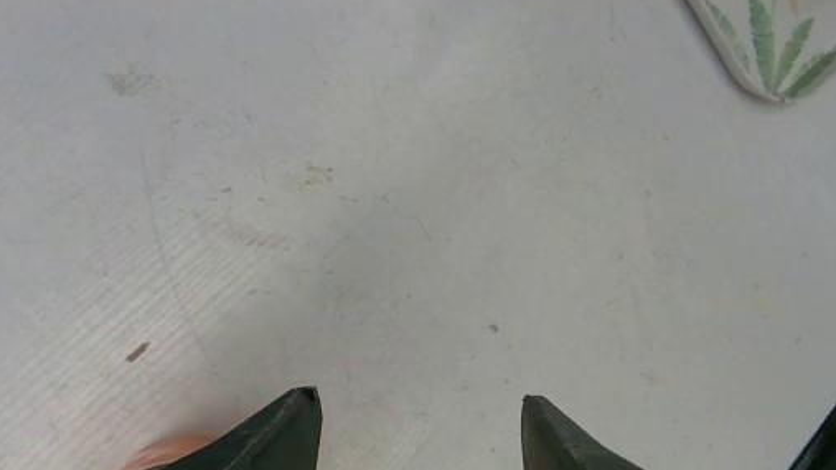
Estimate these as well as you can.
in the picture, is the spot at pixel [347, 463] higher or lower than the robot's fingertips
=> Lower
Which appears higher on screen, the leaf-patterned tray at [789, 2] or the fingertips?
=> The leaf-patterned tray at [789, 2]
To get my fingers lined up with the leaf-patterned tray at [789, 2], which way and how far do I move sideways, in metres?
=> Right by 0.231 m
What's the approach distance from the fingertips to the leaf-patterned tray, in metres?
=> About 0.359 m
